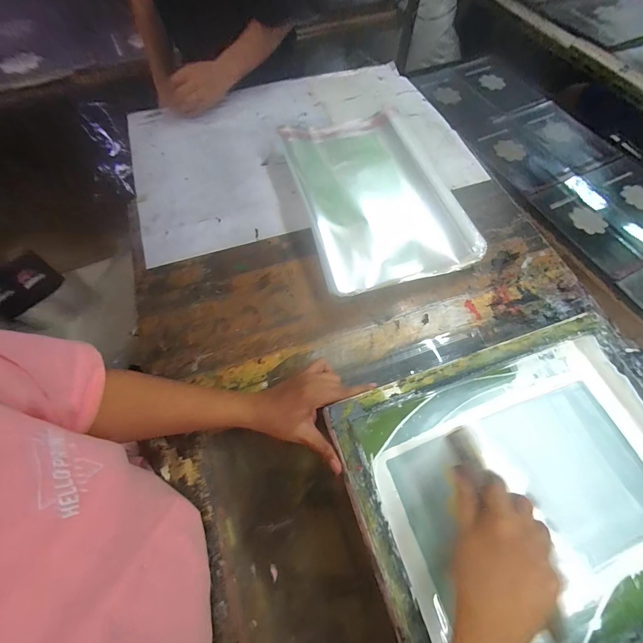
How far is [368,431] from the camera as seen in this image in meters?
0.41

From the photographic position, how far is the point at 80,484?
0.24 m

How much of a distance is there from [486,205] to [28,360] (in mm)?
753

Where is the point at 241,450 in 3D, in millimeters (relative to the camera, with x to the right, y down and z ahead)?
(-138, 223, 545)

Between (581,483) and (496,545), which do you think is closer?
(496,545)

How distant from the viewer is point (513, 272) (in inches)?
22.56

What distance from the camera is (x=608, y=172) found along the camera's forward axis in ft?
3.96

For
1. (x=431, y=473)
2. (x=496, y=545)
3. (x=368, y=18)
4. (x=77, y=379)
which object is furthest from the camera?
(x=368, y=18)

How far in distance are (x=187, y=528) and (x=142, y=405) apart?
15.4 cm

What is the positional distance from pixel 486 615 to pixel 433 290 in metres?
0.42

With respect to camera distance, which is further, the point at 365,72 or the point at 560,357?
the point at 365,72

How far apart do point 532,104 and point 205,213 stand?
1633mm

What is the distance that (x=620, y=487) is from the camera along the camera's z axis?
0.41m

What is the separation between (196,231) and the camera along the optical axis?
0.59 m

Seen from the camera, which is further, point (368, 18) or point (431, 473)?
point (368, 18)

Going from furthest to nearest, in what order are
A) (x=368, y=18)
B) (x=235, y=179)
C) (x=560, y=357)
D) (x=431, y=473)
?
1. (x=368, y=18)
2. (x=235, y=179)
3. (x=560, y=357)
4. (x=431, y=473)

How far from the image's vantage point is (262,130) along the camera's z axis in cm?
72.7

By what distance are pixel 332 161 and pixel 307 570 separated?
0.76 m

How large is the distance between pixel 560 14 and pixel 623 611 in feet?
4.57

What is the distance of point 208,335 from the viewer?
1.668ft

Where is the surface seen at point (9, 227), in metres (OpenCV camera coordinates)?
(-1.425, -0.430, 1.438)

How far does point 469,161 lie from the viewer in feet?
2.30

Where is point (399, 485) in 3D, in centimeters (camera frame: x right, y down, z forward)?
(9.7, 20.6, 39.6)
